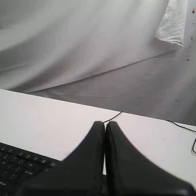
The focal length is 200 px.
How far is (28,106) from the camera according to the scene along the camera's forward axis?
0.713m

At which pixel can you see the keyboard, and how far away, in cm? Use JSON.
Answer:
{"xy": [0, 165], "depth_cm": 40.7}

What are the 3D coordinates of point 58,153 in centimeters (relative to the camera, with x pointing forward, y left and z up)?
(48.2, 9.2, -12.9)

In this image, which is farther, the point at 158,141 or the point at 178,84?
the point at 178,84

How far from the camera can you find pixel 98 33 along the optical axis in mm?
1052

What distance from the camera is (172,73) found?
1.021 metres

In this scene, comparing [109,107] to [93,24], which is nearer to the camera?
[93,24]

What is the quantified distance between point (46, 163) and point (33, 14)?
0.947m

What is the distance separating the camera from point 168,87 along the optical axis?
1.049m

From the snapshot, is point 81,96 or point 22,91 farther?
point 22,91

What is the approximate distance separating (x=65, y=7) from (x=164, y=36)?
0.528 meters

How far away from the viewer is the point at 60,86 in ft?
4.030

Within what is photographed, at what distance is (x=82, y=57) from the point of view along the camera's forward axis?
1.124 metres

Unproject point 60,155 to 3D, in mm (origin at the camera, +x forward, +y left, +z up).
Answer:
(474, 87, -132)

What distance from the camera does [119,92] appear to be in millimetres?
1128

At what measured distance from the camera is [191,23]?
0.928m

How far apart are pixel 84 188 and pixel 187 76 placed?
1065 millimetres

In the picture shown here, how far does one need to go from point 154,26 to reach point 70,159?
1.004m
